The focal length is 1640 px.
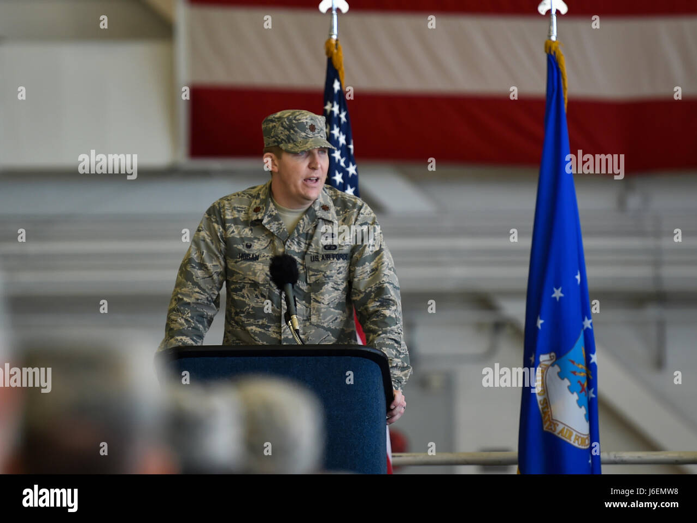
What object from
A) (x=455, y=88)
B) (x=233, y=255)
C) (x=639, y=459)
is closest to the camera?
(x=233, y=255)

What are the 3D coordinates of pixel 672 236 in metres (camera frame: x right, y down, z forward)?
(2.01, -0.15, 10.16)

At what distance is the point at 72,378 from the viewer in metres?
0.97

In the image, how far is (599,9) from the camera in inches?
394

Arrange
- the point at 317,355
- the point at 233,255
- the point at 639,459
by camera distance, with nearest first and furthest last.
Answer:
the point at 317,355 → the point at 233,255 → the point at 639,459

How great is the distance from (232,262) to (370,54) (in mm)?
5724

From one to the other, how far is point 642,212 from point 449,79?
153 centimetres

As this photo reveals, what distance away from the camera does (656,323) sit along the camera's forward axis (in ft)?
33.9

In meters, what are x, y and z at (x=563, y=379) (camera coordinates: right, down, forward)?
(0.70, 0.38, 5.31)

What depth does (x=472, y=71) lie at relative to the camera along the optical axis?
9.86m

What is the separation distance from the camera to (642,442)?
10.2 meters

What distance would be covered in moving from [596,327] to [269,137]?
21.1 feet

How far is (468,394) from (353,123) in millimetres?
1905

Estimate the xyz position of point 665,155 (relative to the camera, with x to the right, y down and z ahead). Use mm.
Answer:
(1930, -647, 9951)

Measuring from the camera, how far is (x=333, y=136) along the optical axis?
6.32 metres

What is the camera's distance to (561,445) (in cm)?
518

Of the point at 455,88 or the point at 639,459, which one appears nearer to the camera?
the point at 639,459

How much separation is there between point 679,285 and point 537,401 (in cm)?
511

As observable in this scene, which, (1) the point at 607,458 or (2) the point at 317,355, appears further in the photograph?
(1) the point at 607,458

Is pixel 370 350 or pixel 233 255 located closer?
pixel 370 350

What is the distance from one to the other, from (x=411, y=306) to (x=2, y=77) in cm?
297

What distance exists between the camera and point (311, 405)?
148 centimetres

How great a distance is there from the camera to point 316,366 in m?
2.52
